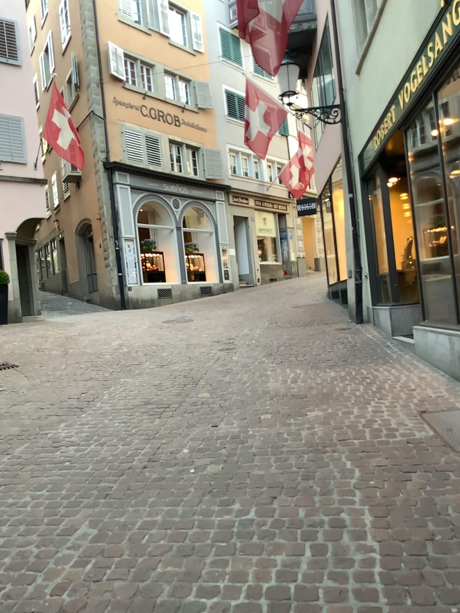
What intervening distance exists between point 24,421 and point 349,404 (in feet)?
9.54

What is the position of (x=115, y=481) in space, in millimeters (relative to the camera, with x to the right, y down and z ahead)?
(-714, 1137, 3180)

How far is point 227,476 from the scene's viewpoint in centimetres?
306

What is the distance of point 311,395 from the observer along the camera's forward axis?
181 inches

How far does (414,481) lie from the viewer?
2738 millimetres

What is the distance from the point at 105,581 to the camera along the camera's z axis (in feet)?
7.12

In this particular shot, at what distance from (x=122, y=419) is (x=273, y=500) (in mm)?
2144

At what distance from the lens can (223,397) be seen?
489 cm

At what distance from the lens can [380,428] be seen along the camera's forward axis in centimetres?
358

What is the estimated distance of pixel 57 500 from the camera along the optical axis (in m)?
2.99

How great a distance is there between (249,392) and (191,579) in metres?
2.86

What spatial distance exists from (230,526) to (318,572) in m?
0.55

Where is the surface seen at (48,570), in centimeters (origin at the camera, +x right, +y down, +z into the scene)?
(-82, 122, 230)

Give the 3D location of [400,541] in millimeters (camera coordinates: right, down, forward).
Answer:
(746, 1053, 2213)

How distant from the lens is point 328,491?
273 centimetres

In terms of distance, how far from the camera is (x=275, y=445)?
11.4ft
